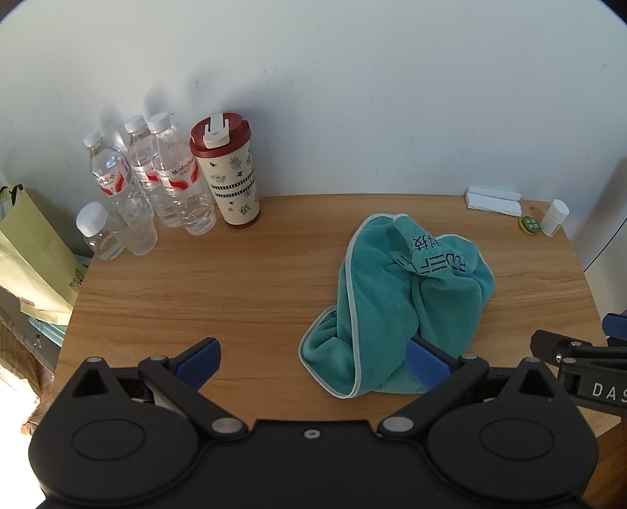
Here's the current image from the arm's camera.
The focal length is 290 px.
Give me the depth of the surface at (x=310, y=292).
Roughly 43.0 cm from the viewpoint.
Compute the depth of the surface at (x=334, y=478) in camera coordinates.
Maybe 4.4 cm.
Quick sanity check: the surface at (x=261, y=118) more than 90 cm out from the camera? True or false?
False
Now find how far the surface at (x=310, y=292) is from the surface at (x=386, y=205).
Looks like 22.1 cm.
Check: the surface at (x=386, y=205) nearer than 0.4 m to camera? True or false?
False
